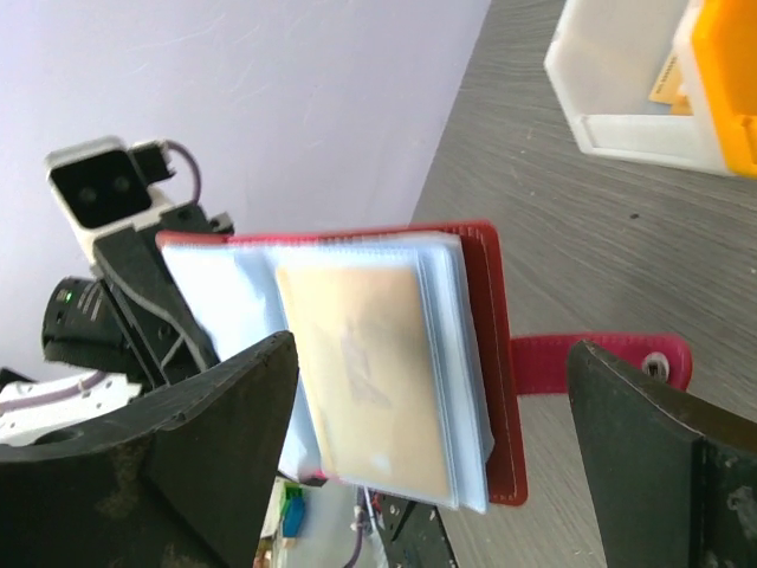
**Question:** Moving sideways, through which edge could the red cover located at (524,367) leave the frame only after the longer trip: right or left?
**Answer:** left

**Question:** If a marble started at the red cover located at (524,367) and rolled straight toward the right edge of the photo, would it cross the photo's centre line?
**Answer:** no

